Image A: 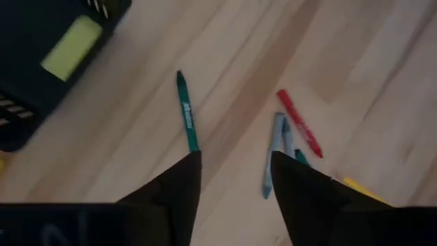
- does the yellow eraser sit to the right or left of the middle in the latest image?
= left
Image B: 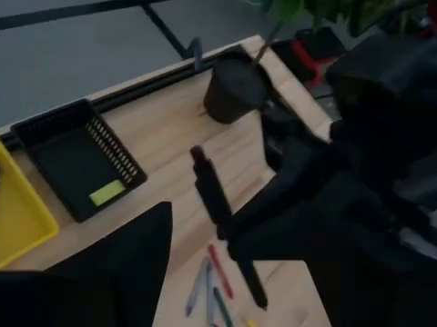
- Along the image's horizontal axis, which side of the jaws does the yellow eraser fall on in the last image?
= left
